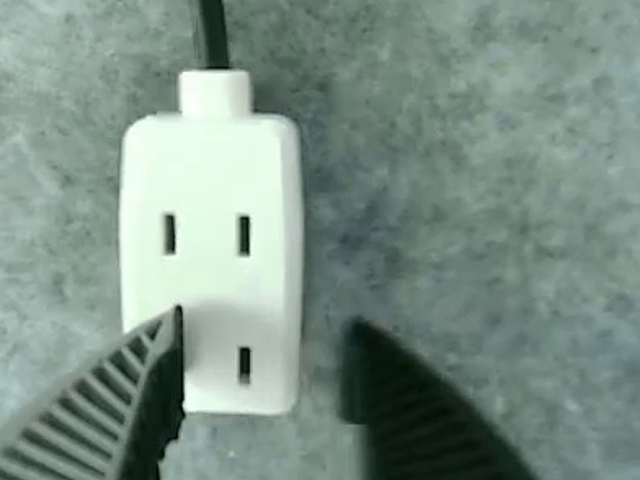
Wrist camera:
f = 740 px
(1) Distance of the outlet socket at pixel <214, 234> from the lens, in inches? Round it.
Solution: 4 in
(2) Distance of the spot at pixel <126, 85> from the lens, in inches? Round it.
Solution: 4 in
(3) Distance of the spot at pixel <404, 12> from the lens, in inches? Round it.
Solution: 4 in
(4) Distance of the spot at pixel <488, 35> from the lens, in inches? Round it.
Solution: 5 in
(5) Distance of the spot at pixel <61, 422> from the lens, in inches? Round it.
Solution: 4 in
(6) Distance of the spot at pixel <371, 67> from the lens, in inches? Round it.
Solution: 5 in
